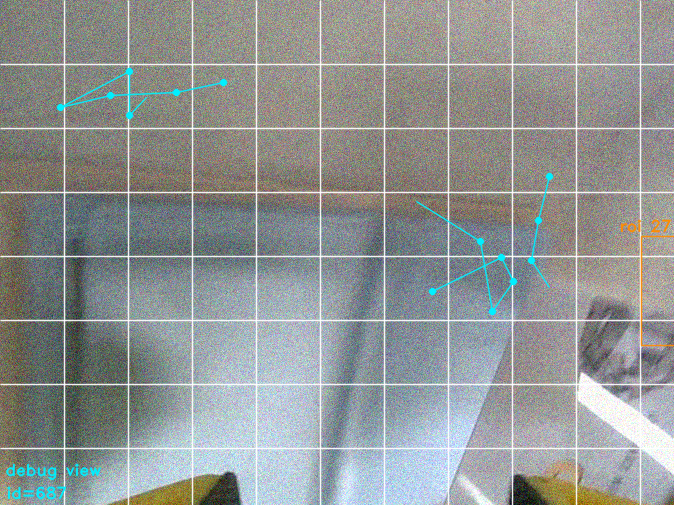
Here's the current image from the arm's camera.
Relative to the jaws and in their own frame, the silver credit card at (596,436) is 0.045 m right, 0.000 m up and 0.017 m forward.
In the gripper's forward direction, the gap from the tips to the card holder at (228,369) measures 0.034 m.
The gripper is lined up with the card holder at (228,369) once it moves 0.033 m left and 0.005 m up.
